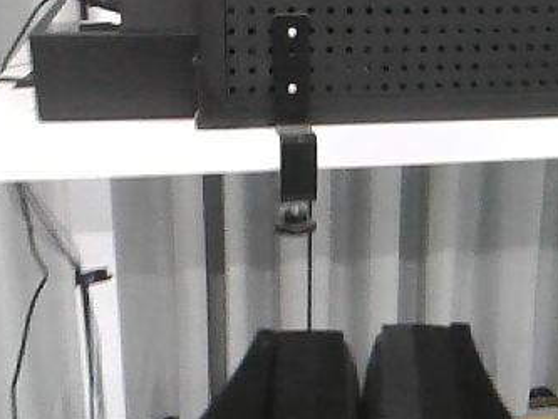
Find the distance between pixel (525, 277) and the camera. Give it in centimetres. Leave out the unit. 153.7
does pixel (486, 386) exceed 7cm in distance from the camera Yes
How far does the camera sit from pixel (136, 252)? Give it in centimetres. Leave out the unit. 146.4
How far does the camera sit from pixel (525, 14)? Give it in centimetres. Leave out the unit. 67.0
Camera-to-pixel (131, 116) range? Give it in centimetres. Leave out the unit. 69.9
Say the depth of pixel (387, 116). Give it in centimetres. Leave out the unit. 69.2
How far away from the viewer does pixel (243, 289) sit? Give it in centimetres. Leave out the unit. 147.8
